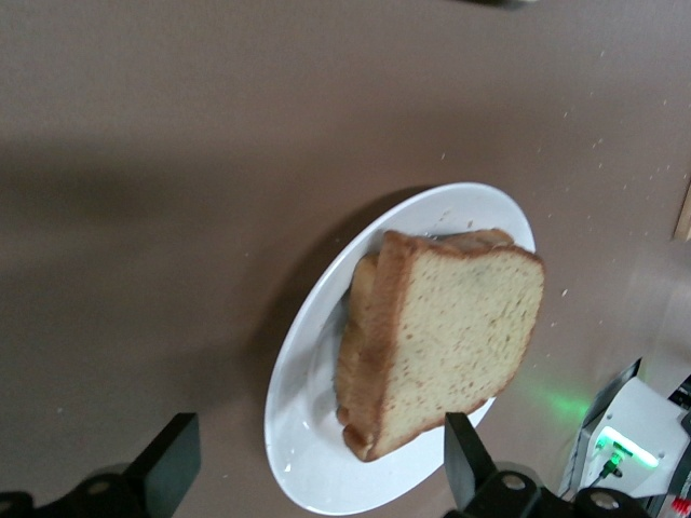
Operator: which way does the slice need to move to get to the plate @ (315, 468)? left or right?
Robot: left
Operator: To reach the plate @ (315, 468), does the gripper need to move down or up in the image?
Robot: down
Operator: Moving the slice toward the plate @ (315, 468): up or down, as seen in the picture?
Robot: down
